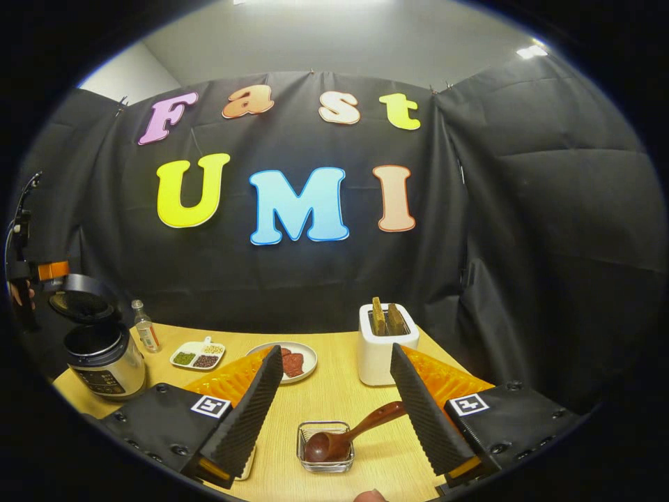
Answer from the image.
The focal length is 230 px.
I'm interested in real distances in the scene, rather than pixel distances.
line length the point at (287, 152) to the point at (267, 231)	371 mm
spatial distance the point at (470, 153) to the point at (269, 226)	998 mm
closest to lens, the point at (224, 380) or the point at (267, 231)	the point at (224, 380)
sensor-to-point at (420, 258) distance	927 mm
